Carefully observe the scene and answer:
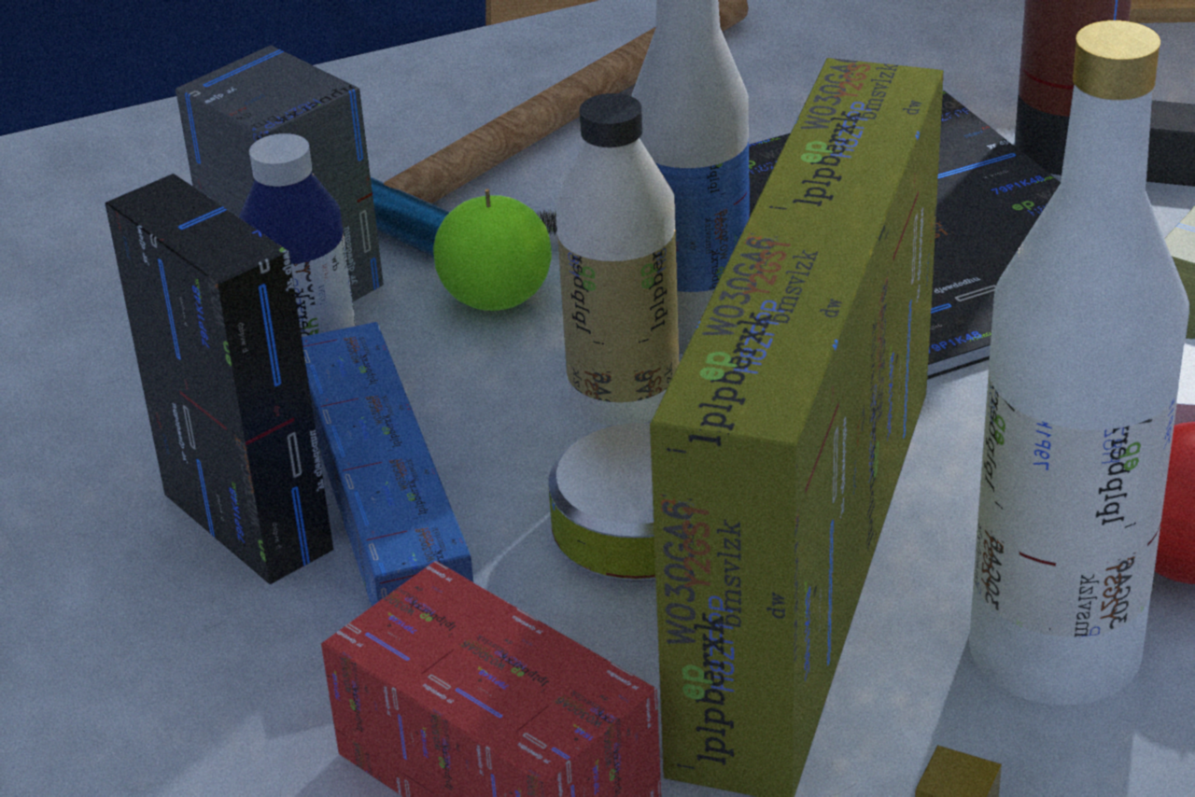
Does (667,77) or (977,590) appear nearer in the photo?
(977,590)

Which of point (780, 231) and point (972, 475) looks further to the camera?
point (972, 475)

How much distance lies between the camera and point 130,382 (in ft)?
3.908

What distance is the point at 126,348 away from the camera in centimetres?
121.7

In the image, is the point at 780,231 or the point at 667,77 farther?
the point at 667,77

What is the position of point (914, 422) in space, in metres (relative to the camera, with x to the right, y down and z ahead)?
(0.159, 0.012, 1.120)

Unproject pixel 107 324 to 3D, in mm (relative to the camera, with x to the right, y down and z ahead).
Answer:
(-272, -41, 1237)

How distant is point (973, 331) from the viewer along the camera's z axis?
3.858 ft

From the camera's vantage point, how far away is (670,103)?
3.626ft

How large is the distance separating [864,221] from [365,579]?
0.950 ft

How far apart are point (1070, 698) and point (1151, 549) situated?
0.078 meters

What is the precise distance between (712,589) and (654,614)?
15.9cm

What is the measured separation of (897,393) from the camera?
104.7 centimetres

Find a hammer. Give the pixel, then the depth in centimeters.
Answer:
(506, 139), 134.5 centimeters

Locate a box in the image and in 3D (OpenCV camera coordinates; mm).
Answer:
[485, 700], at (-45, 121, 888)

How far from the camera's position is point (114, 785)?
0.951m

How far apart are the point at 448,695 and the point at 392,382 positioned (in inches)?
10.15

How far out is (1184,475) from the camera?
3.233 ft

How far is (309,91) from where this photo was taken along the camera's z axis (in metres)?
1.179
